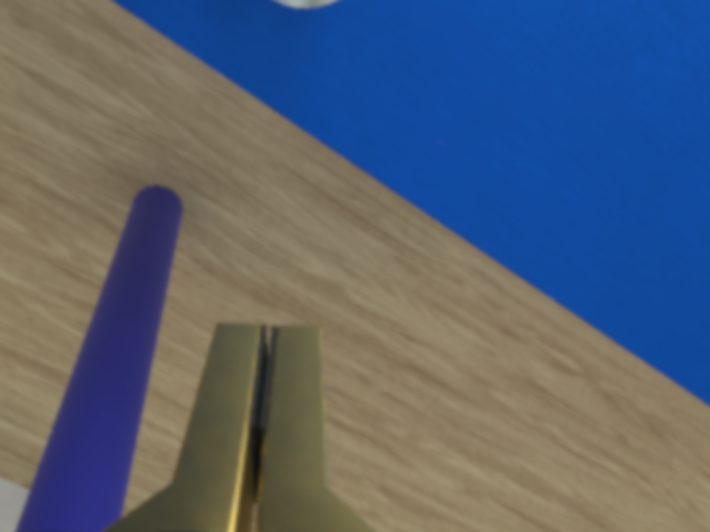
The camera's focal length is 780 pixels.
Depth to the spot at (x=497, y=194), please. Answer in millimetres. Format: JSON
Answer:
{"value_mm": 496}
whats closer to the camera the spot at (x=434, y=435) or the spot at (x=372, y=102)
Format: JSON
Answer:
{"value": "spot at (x=372, y=102)"}
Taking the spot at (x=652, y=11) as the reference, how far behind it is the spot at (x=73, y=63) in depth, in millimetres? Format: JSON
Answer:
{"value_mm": 828}
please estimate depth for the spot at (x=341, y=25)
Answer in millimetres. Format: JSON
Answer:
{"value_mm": 437}
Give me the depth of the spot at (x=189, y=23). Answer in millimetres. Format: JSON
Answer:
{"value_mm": 427}
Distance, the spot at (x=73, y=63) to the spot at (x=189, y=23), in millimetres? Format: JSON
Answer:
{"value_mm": 955}
